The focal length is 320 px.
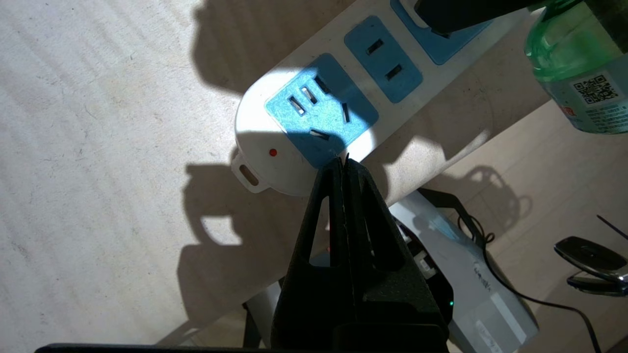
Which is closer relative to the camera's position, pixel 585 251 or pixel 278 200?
pixel 278 200

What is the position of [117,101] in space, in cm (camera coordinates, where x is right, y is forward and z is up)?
(-9.3, 15.2, 3.8)

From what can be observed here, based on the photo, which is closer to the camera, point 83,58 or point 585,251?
point 83,58

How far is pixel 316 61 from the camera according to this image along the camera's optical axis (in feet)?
0.462

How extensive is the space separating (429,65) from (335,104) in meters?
0.047

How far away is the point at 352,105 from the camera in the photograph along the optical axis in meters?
0.143

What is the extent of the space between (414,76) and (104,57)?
14.3cm

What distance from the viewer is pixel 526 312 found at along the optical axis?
2.339 ft

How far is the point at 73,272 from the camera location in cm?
15.3

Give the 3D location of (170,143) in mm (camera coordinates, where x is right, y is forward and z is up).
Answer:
(-70, 157, 19)

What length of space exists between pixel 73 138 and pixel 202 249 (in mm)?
79

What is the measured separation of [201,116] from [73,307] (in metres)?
0.110

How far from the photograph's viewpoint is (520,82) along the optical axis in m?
0.169

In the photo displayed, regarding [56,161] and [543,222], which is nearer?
[56,161]

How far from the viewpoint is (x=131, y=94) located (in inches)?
6.00

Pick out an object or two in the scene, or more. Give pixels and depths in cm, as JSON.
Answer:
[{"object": "strip", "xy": [314, 113], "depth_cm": 14.0}]

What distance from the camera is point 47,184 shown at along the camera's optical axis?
0.149 meters

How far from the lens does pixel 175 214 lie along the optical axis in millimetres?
159
